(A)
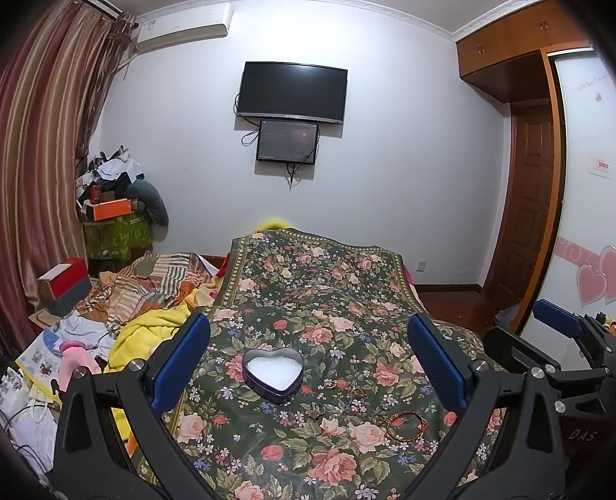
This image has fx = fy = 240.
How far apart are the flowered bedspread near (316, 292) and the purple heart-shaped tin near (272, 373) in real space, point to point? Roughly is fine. Roughly 0.4 meters.
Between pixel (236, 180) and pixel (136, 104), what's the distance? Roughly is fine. It's about 1.2 meters.
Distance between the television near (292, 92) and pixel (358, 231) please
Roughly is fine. approx 1.1 meters
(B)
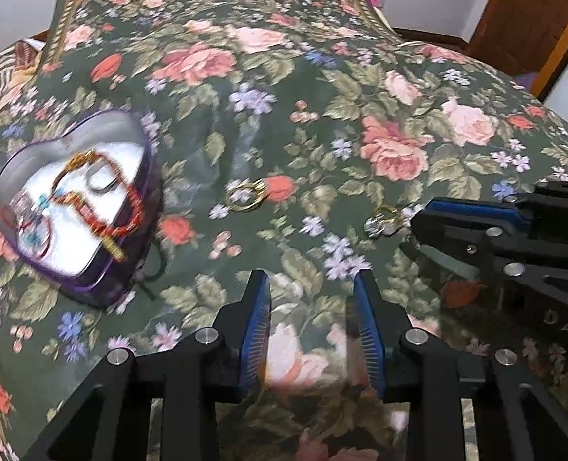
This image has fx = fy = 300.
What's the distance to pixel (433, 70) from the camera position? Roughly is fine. Around 0.2 meters.
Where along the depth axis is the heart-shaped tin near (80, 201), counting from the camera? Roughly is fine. Depth: 0.1 meters.
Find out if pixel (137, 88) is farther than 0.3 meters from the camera No.
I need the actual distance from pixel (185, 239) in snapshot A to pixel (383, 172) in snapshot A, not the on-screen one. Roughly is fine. Roughly 1.6 meters in a straight line.
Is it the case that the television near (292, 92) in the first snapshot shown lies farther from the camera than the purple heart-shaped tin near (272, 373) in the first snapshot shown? Yes.
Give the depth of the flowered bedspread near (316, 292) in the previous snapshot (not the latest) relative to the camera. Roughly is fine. The flowered bedspread near (316, 292) in the previous snapshot (not the latest) sits about 0.7 meters away.
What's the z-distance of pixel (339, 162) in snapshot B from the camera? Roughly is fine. It's 0.2 meters away.
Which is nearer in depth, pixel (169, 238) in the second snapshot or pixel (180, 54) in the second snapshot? The nearer one is pixel (169, 238) in the second snapshot.
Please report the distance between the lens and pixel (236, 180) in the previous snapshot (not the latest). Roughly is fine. 1.6 meters.
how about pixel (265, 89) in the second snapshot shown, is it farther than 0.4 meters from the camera No.
